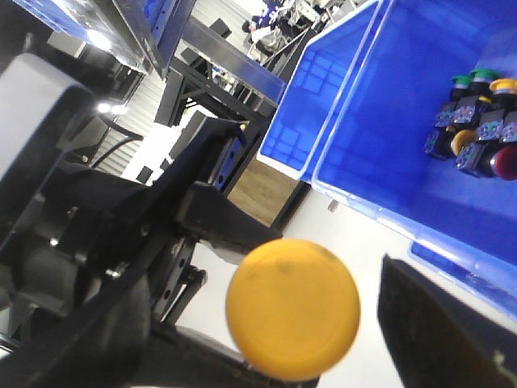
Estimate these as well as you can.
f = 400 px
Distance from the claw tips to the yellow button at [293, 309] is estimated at 1.0cm.
